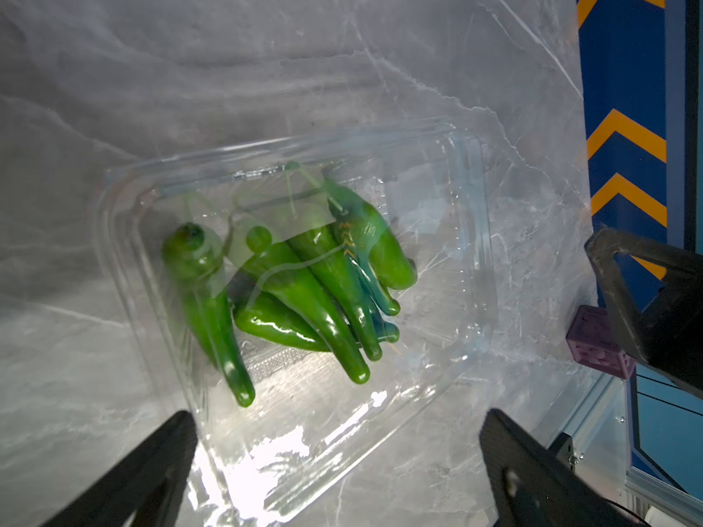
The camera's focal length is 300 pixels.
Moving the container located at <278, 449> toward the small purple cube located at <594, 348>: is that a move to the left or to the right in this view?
right
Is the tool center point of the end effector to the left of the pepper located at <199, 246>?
no
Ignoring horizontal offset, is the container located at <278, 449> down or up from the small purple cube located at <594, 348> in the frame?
down
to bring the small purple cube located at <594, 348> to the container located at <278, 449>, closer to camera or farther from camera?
closer
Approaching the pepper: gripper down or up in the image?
up
